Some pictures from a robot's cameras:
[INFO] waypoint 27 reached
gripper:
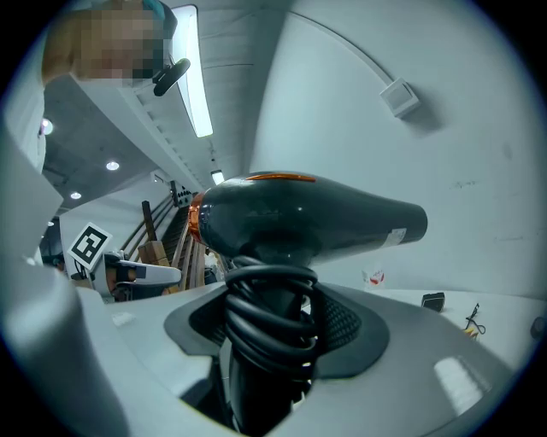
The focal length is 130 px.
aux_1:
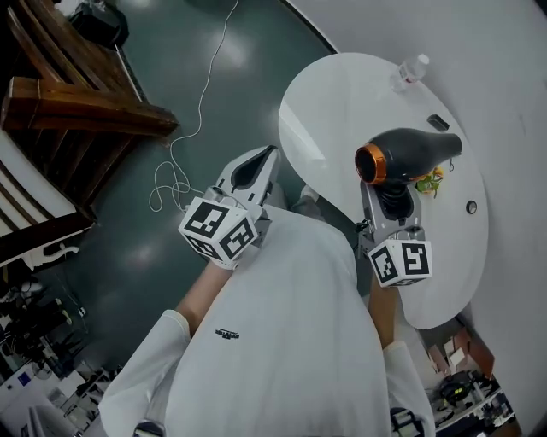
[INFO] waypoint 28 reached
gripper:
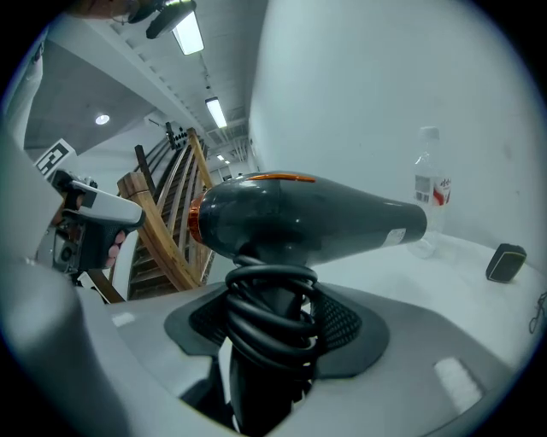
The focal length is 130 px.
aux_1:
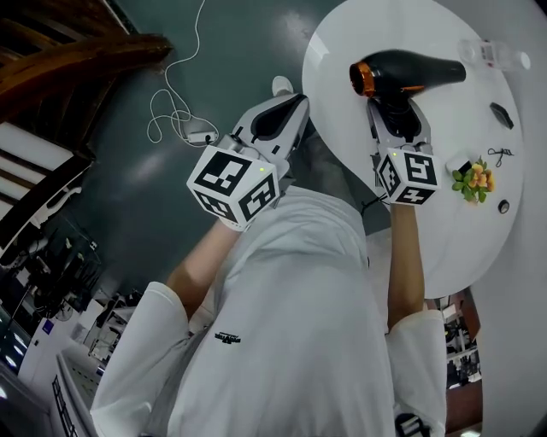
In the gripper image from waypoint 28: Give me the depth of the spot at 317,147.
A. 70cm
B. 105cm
A
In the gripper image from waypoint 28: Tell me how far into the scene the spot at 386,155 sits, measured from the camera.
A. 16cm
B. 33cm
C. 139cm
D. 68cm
B
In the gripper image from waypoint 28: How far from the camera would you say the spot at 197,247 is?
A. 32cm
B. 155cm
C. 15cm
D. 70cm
B
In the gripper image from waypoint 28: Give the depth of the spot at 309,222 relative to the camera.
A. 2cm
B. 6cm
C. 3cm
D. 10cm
D
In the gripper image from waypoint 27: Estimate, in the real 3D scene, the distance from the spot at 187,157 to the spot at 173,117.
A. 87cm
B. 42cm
A
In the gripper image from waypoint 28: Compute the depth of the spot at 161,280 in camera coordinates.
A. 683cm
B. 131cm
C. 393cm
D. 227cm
B
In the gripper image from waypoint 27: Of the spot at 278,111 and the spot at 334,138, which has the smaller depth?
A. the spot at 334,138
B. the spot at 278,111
A
